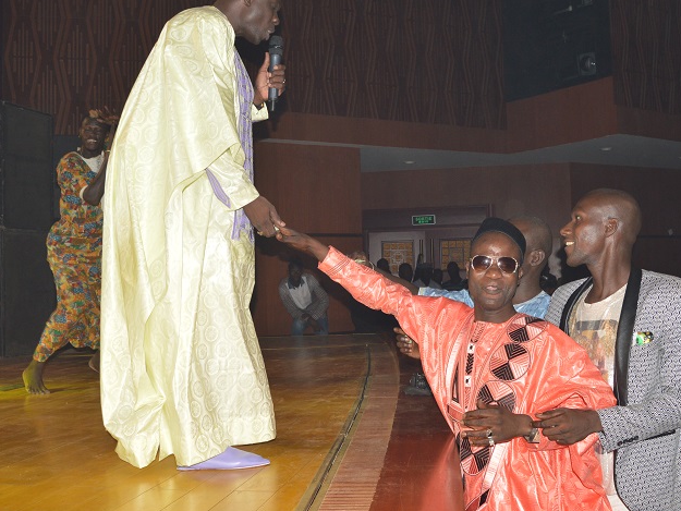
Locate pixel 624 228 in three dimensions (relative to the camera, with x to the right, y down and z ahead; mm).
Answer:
(745, -71, 2011)

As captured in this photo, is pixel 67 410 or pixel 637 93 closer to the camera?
pixel 67 410

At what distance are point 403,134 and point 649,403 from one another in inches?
348

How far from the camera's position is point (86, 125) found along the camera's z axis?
4665 mm

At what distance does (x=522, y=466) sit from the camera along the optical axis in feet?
5.80

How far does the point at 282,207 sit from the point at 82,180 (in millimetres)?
5998

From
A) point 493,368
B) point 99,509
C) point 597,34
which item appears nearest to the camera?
point 493,368

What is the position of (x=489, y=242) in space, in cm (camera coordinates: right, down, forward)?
(36, -3, 188)

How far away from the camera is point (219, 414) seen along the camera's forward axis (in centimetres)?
259

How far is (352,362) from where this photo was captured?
18.4ft

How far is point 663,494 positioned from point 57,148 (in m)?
7.16

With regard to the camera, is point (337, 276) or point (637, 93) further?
point (637, 93)

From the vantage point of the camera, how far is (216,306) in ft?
8.47

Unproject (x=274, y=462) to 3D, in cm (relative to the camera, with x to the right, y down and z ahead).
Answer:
(-22, 68, 258)

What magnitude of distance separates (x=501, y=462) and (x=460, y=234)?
36.9ft

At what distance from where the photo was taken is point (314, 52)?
9.79 metres

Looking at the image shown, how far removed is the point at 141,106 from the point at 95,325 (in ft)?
6.89

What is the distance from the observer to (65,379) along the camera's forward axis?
495 centimetres

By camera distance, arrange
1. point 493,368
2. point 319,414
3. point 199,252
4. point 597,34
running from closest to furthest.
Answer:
point 493,368 < point 199,252 < point 319,414 < point 597,34

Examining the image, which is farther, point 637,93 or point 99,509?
point 637,93

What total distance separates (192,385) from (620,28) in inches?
342

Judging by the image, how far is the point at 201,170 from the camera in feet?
8.22

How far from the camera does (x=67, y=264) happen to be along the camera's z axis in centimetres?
444
